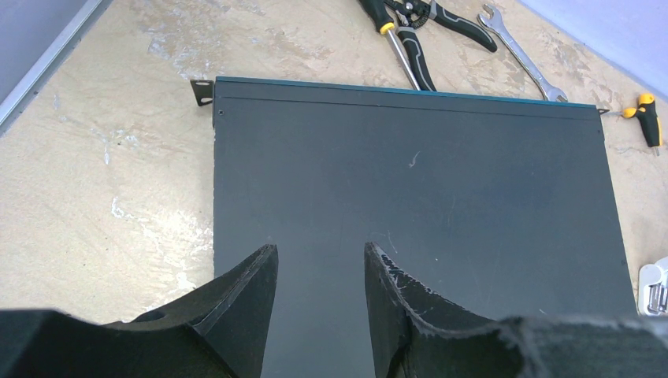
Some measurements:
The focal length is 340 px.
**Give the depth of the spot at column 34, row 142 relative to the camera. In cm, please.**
29.0

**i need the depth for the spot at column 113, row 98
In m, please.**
0.312

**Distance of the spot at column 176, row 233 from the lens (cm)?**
30.5

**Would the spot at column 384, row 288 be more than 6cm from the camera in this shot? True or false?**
true

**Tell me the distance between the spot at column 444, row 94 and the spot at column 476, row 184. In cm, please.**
9.9

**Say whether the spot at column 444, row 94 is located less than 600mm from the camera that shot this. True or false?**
true

